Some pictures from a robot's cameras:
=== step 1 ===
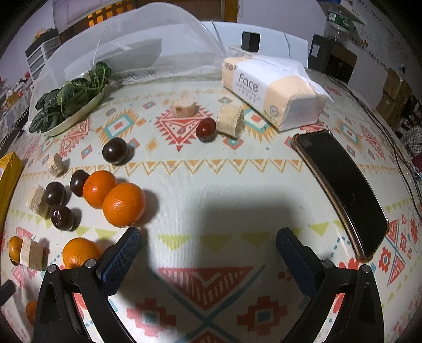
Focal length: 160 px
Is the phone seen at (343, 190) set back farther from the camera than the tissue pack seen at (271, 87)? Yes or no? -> no
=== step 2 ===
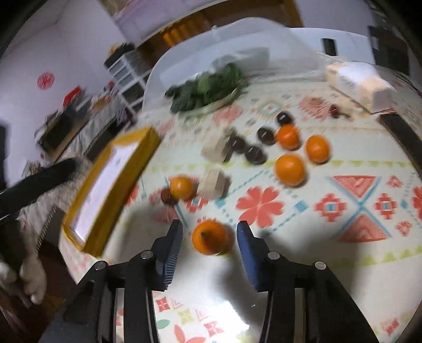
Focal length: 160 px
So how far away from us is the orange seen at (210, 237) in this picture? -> 145 mm
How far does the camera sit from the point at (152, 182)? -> 291 mm
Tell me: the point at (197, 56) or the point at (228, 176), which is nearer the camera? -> the point at (228, 176)
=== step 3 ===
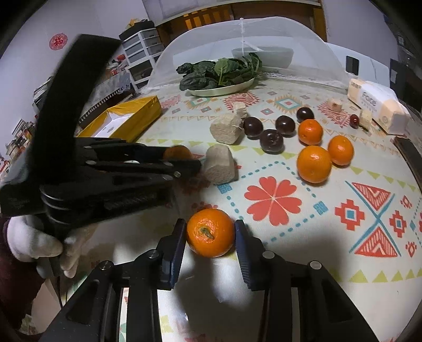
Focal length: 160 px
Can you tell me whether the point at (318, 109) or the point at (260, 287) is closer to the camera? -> the point at (260, 287)
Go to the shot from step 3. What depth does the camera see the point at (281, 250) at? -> 110 mm
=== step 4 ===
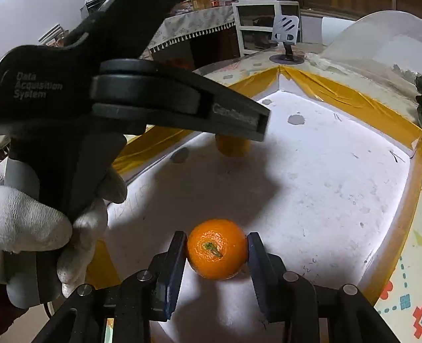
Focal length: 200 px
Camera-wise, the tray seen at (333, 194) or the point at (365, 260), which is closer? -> the point at (365, 260)
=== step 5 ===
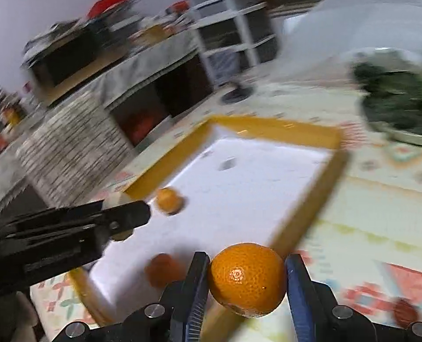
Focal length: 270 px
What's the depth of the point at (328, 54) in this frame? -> 481 mm
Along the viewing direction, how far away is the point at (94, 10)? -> 1414 mm
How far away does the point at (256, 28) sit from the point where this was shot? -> 1378 mm
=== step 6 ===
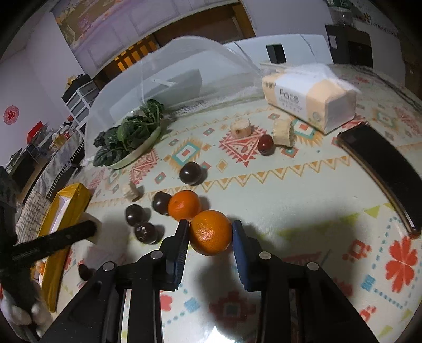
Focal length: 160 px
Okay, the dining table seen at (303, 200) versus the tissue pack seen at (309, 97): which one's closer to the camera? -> the dining table
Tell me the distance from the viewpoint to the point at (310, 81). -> 154 mm
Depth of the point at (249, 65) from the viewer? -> 256 mm
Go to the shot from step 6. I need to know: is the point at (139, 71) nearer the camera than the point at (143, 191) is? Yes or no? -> no
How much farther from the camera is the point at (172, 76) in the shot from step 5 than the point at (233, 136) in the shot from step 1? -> 1630 mm
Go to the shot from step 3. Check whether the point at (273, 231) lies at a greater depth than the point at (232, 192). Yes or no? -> no
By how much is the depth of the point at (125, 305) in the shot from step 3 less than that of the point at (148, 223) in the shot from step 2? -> 131 mm
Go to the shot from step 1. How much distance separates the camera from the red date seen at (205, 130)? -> 155 mm
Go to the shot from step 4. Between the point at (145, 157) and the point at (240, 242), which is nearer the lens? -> the point at (240, 242)
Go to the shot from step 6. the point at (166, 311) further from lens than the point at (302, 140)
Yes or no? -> no
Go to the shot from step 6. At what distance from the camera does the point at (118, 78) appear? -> 405 mm
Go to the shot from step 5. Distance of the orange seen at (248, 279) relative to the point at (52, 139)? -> 999 mm
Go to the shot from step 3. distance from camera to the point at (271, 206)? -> 136 mm
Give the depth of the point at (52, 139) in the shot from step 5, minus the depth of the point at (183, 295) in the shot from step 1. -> 785 mm
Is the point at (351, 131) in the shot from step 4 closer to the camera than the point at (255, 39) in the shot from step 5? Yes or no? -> yes
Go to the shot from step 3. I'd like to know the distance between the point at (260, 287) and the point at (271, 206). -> 85 mm
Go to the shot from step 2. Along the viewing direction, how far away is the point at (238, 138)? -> 227 mm
